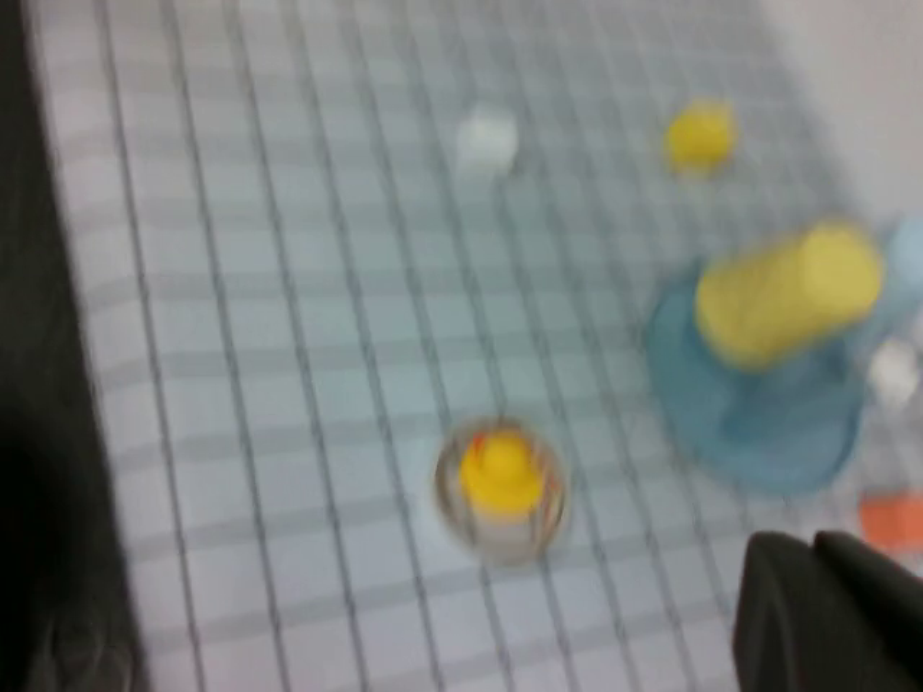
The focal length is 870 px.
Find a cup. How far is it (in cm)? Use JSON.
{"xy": [786, 296], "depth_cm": 48.3}
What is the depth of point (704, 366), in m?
0.612
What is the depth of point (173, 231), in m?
0.496
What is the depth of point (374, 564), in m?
0.473
